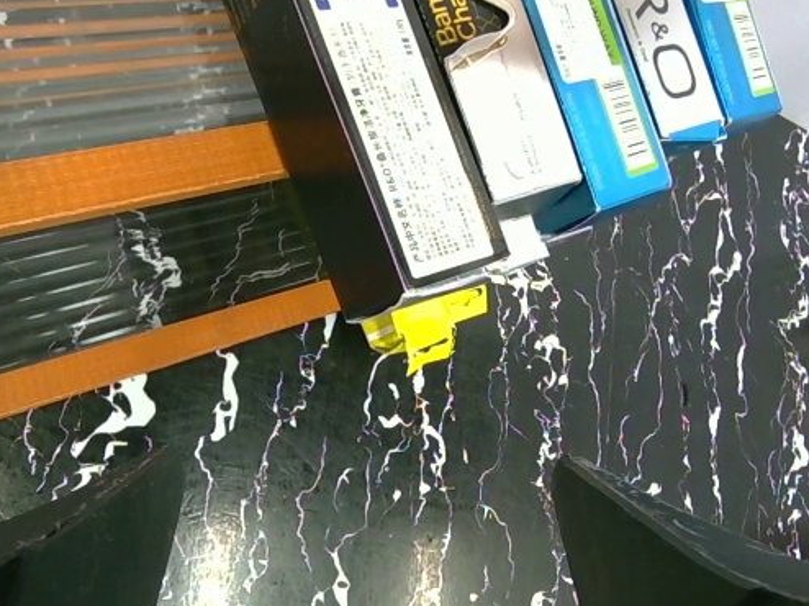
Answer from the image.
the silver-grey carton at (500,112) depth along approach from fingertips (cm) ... 14.5
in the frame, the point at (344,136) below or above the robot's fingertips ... above
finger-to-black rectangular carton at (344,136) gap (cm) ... 11.4
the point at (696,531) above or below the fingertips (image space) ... below
